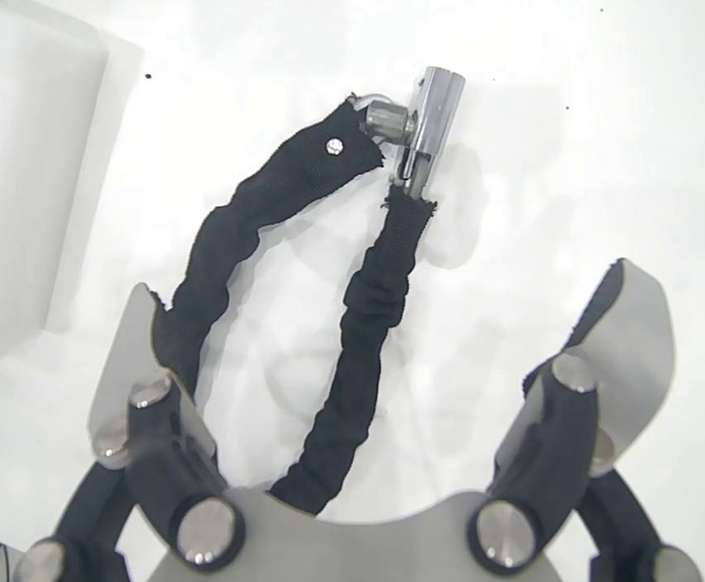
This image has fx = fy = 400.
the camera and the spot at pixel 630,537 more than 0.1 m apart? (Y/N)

N

